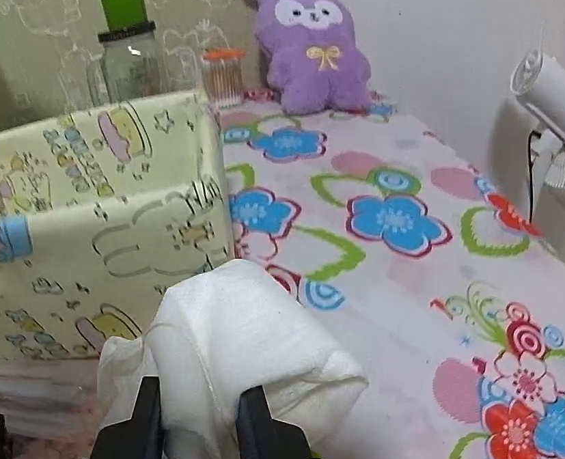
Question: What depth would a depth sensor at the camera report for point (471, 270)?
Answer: about 26.6 cm

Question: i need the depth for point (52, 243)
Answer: about 15.8 cm

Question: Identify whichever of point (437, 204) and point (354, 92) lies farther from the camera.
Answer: point (354, 92)

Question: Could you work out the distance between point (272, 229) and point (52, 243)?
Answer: about 17.4 cm

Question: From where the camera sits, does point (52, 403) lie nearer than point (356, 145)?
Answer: yep

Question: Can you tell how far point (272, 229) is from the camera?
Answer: about 30.8 cm

